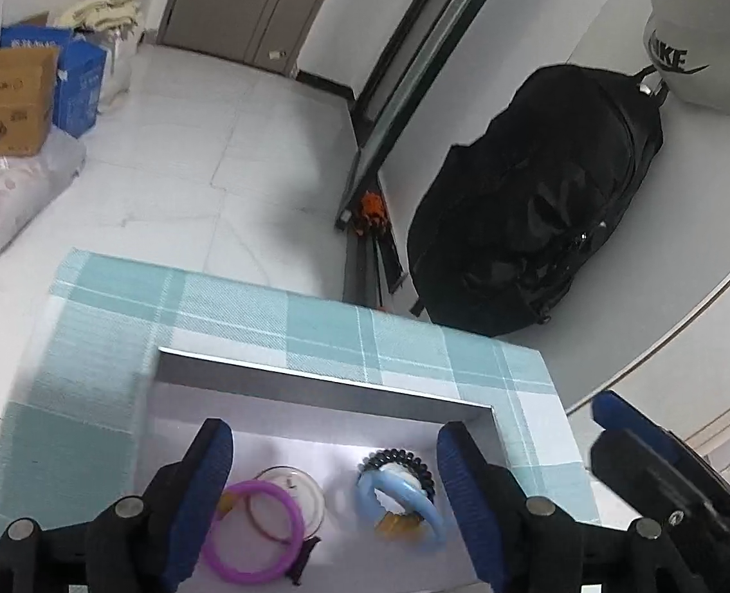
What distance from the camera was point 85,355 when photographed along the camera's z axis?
0.174 m

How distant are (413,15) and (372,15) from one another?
0.379 meters

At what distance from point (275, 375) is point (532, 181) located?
1.332ft

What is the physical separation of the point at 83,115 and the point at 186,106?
50.9cm

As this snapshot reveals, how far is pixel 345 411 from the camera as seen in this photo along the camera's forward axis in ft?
0.631

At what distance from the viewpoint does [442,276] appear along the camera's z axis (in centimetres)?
56.4

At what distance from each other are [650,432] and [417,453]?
0.470 ft

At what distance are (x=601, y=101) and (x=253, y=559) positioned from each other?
21.52 inches

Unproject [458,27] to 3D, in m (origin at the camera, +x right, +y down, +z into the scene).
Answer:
(0.221, -0.605, 0.722)

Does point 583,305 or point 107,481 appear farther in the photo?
point 583,305

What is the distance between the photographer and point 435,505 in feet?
0.701

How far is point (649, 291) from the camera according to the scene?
1.340ft

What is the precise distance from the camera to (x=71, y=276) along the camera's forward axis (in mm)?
200

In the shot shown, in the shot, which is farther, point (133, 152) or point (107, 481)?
point (133, 152)

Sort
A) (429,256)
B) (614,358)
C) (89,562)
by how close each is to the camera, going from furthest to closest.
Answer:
(429,256) > (614,358) > (89,562)

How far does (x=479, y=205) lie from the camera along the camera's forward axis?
1.688ft

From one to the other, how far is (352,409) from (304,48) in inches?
91.36

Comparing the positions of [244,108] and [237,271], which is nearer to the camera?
[237,271]

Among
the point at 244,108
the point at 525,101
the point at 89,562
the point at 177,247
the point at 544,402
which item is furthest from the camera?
the point at 244,108

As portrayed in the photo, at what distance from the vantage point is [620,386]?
0.458 metres

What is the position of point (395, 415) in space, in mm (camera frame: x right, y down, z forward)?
(17, 63, 203)

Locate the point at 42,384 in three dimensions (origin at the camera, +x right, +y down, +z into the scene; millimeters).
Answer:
(-165, 41, 150)

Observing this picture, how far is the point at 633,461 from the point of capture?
0.314 ft
